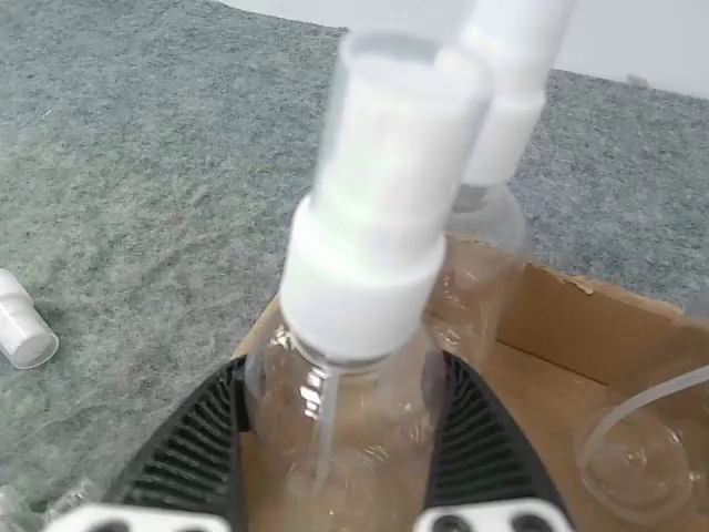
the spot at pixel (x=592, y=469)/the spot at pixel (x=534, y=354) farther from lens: the spot at pixel (x=534, y=354)
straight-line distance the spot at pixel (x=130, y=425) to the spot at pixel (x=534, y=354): 15.7 cm
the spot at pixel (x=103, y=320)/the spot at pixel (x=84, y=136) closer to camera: the spot at pixel (x=103, y=320)
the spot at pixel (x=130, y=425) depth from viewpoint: 18.2 cm
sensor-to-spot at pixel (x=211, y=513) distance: 8.1 cm
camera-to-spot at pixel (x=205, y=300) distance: 21.0 cm
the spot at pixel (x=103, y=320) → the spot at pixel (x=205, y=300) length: 4.1 cm
